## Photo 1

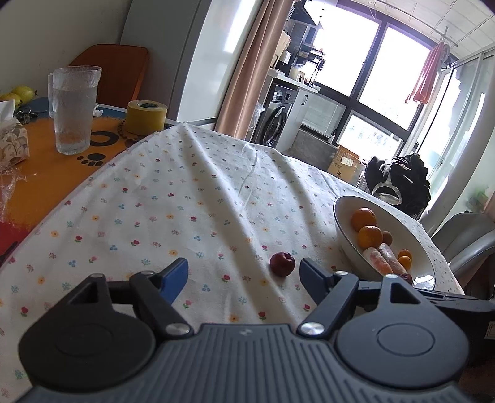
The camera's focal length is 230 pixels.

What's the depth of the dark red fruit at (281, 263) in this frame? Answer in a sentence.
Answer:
As far as I can tell, the dark red fruit at (281, 263) is 8.4 in from the camera.
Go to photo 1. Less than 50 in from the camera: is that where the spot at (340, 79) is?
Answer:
No.
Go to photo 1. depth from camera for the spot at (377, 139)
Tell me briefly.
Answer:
The depth of the spot at (377, 139) is 93.3 in.
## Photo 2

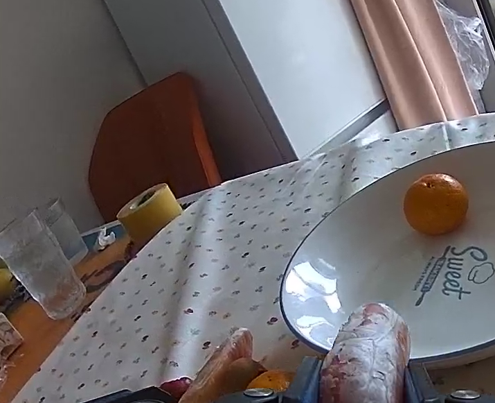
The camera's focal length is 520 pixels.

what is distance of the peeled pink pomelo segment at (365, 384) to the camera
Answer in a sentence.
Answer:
The range from the camera to the peeled pink pomelo segment at (365, 384) is 4.3 in.
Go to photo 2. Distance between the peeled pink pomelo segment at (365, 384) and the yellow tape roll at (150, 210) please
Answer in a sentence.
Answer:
The distance of the peeled pink pomelo segment at (365, 384) from the yellow tape roll at (150, 210) is about 21.7 in.
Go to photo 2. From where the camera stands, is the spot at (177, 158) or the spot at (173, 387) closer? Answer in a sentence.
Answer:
In the comparison between the spot at (177, 158) and the spot at (173, 387), the closer to the camera is the spot at (173, 387).
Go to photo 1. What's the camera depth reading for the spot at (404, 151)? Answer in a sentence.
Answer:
Along the camera's viewing axis, the spot at (404, 151) is 84.2 in out.
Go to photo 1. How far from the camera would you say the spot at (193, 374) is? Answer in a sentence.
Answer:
As far as I can tell, the spot at (193, 374) is 1.6 in from the camera.
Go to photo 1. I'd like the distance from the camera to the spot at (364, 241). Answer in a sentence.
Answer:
From where the picture was taken, the spot at (364, 241) is about 11.2 in away.
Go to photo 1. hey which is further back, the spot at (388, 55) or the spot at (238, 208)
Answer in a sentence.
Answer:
Comparing the spot at (388, 55) with the spot at (238, 208), the object at greater depth is the spot at (388, 55).
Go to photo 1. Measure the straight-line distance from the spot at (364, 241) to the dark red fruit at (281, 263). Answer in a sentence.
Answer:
The real-world distance between the spot at (364, 241) and the dark red fruit at (281, 263) is approximately 5.8 in.
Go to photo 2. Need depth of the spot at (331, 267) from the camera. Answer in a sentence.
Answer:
From the lens, the spot at (331, 267) is about 12.9 in away.
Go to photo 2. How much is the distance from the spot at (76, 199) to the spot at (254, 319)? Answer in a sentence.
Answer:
As the crow flies, the spot at (76, 199) to the spot at (254, 319) is 45.7 in.
